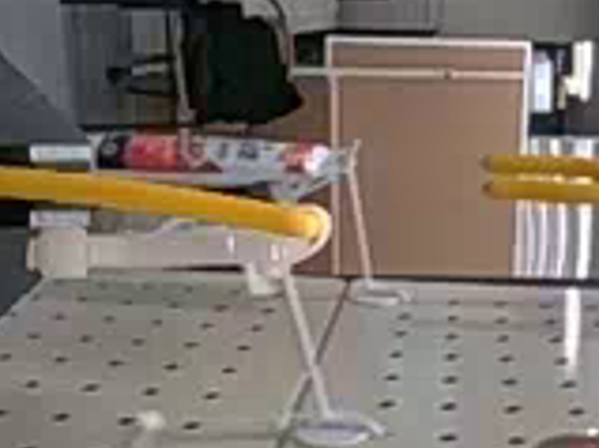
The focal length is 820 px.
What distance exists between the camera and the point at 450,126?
3.469 meters

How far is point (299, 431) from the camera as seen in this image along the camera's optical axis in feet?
1.174

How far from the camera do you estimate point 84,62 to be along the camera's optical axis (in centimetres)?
333.3

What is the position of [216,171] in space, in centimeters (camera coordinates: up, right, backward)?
(3.2, -4.7, -49.7)

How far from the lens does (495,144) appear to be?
346.2 cm

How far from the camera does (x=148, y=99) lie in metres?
3.666

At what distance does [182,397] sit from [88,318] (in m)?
0.125

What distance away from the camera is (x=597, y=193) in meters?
0.446

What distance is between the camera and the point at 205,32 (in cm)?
313.0

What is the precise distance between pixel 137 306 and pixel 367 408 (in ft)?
0.629

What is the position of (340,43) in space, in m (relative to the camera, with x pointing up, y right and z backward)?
(0.771, 0.185, -3.459)

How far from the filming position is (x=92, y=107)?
134.85 inches

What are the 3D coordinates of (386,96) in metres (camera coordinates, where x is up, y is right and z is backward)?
(0.552, 0.380, -3.479)

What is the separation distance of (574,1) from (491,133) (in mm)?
3074

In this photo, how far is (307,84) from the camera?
353.3cm

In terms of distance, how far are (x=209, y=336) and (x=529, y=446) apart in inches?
7.79

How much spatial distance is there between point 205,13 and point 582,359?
2887 millimetres
